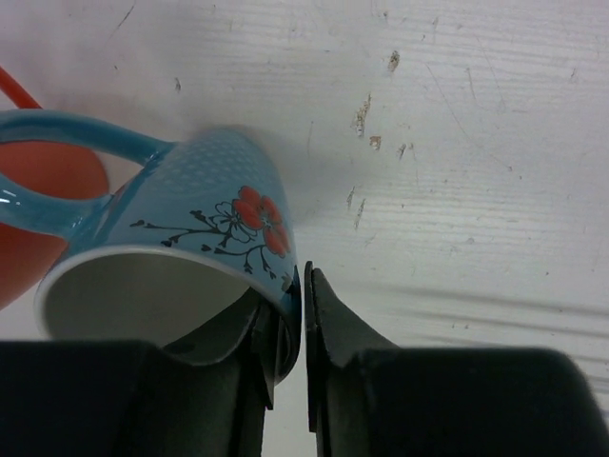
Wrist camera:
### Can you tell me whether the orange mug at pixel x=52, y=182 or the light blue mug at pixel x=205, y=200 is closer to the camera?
the light blue mug

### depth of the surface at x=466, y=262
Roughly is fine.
0.21 metres

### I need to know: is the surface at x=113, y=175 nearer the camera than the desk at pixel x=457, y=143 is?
no

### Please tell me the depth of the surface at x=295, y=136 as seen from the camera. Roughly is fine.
0.19 metres

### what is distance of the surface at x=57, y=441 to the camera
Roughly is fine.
0.03 metres

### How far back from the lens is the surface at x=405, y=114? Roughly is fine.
0.18 metres

